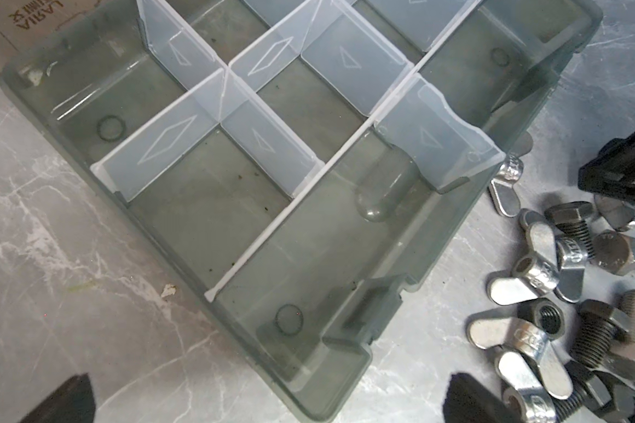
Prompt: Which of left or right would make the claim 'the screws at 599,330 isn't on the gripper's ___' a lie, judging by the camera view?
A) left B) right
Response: B)

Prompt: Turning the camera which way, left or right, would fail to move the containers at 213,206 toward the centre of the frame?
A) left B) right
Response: B)

